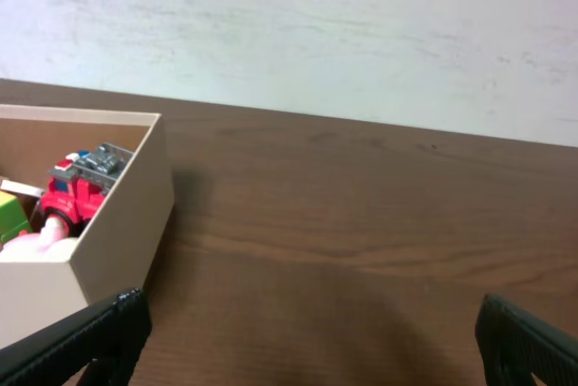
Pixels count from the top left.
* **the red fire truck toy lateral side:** left
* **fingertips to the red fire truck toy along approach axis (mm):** 187
